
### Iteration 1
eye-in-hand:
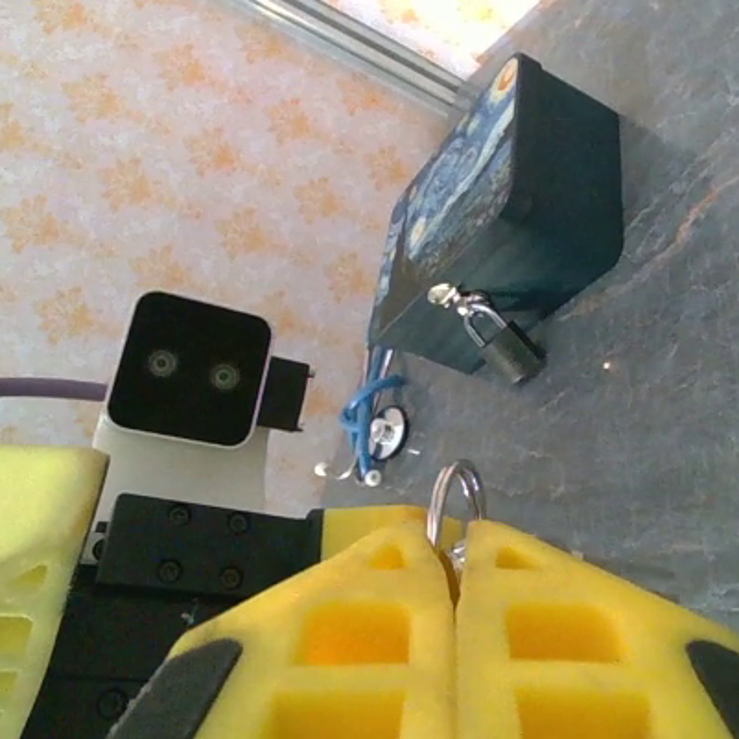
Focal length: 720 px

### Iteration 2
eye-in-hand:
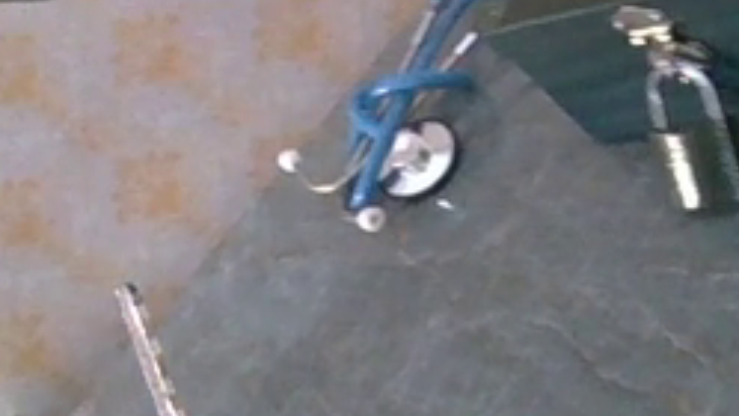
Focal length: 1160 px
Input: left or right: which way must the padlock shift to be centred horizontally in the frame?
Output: Left
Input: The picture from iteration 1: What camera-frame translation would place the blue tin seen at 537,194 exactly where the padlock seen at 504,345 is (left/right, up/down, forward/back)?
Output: 1.4 centimetres left, then 8.0 centimetres down, then 5.1 centimetres forward
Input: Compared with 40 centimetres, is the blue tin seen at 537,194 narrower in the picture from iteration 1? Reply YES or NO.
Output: YES
